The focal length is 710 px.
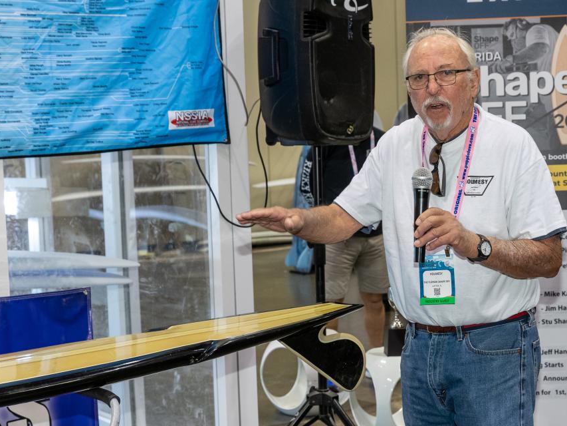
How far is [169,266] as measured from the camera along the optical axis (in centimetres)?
293

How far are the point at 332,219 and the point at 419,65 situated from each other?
20.8 inches

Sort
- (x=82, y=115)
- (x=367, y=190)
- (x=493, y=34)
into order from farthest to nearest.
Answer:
(x=493, y=34) → (x=82, y=115) → (x=367, y=190)

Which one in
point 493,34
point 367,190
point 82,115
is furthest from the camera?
point 493,34

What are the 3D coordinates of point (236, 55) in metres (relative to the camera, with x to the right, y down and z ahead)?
(-0.19, -0.65, 2.94)

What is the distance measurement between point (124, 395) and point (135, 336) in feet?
3.06

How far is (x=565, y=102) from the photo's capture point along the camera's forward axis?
10.7 ft

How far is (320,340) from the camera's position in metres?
2.12

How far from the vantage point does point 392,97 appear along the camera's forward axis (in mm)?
7945

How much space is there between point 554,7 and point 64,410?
264 cm

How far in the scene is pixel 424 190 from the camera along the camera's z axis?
69.7 inches

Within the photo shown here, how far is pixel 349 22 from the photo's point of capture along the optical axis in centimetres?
268

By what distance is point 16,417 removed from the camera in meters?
2.12

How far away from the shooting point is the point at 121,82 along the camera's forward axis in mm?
2637

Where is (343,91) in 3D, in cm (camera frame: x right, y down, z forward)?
(23, -46, 271)

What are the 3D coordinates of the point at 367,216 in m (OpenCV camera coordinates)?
(0.26, 0.01, 2.21)

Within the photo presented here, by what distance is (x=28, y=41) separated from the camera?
8.02 ft

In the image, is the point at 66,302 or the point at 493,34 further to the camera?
the point at 493,34

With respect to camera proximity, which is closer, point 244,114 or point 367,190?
point 367,190

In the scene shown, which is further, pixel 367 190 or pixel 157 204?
pixel 157 204

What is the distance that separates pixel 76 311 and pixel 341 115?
1.20 m

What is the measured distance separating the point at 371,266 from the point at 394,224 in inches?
87.2

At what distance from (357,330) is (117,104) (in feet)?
11.6
